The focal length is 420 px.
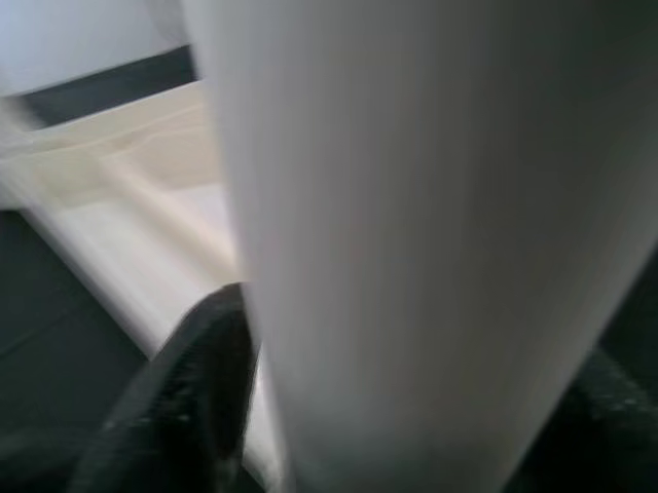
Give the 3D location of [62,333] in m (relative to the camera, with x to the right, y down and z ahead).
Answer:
(-0.152, 0.052, 0.238)

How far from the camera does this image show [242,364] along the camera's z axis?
72 mm

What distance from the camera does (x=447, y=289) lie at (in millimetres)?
49

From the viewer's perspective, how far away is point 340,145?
0.140 ft

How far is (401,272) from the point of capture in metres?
0.049

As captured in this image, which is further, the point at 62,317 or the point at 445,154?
the point at 62,317

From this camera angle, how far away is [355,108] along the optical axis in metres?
0.041

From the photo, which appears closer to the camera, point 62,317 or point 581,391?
point 581,391

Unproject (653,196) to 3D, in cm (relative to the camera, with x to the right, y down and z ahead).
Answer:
(3.7, -0.5, 4.7)

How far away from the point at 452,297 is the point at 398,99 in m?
0.024

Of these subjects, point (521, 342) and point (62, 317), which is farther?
point (62, 317)

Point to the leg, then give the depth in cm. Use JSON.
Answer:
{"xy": [411, 204], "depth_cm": 4.4}

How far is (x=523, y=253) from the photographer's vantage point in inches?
1.84

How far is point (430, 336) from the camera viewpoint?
0.053 meters

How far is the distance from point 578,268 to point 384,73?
0.033 meters

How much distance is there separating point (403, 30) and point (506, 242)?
0.025m

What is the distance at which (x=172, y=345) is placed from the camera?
67 mm

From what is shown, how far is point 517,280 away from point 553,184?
12 mm
